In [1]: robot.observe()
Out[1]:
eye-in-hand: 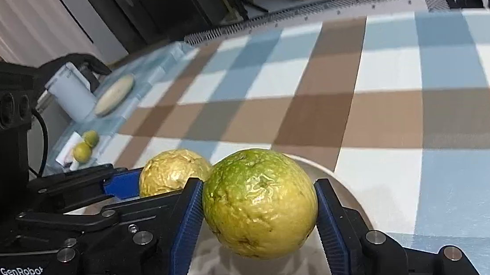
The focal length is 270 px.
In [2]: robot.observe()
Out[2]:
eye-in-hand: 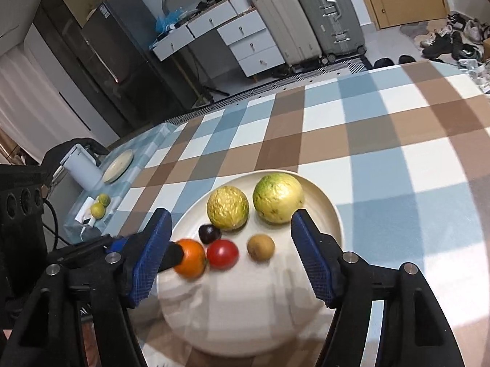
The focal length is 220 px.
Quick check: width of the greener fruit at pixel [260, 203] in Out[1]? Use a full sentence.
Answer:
Edge to edge, the greener fruit at pixel [260, 203] in Out[1] spans 0.046m.
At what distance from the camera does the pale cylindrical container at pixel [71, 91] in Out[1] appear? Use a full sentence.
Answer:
The camera sees the pale cylindrical container at pixel [71, 91] in Out[1] at a depth of 0.906m.
